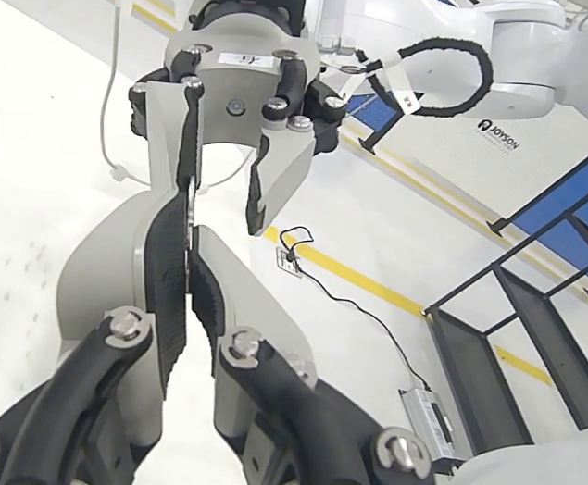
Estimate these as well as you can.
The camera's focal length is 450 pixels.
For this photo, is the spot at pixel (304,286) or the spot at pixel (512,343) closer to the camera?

The spot at pixel (304,286)

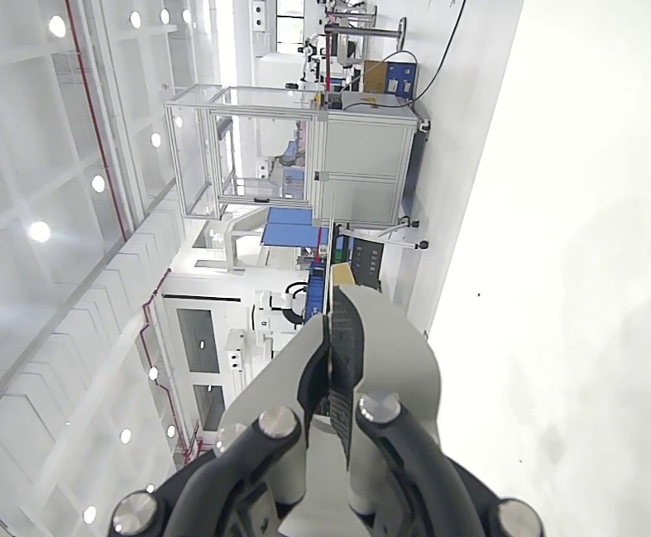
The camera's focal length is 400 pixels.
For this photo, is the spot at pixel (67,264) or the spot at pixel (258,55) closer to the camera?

The spot at pixel (67,264)

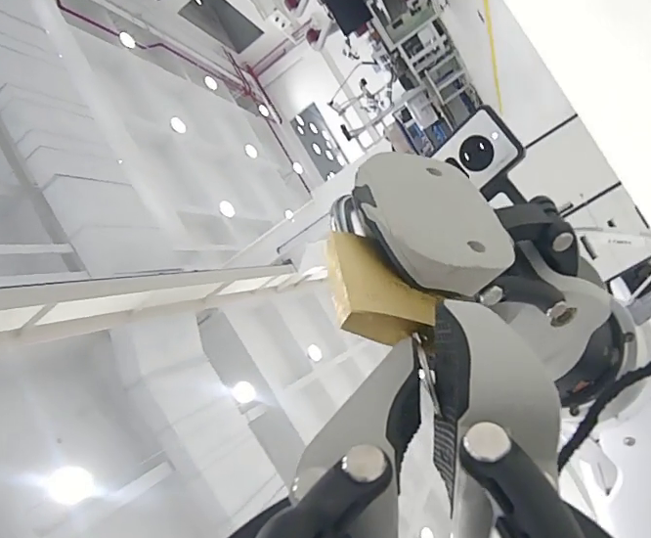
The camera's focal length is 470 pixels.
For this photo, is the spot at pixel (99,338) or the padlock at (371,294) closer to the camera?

The padlock at (371,294)

